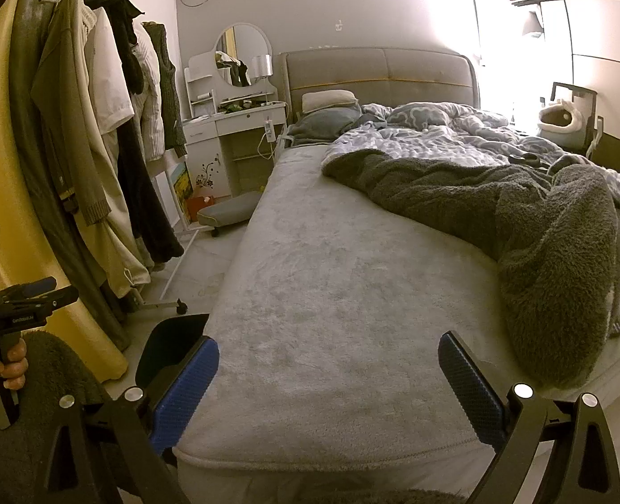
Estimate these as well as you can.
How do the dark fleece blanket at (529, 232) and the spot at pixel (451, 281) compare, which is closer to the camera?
the dark fleece blanket at (529, 232)
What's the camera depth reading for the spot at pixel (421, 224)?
483 millimeters
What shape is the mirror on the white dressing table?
round
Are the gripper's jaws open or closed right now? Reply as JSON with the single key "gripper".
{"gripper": "open"}
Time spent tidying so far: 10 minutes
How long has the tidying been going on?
10 minutes
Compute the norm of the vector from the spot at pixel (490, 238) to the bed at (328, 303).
269 millimeters
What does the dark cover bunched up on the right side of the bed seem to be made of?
fluffy, fleece-like fabric
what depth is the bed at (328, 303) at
351 millimeters
